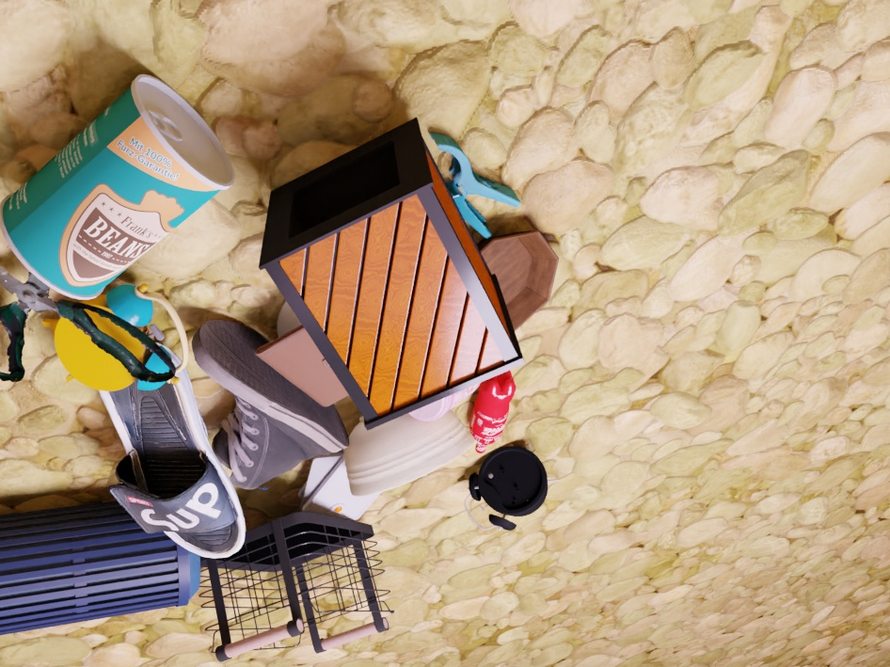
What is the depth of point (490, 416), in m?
1.011
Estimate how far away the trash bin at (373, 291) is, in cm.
71.0
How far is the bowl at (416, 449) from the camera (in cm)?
96.3
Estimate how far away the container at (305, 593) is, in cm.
106.1
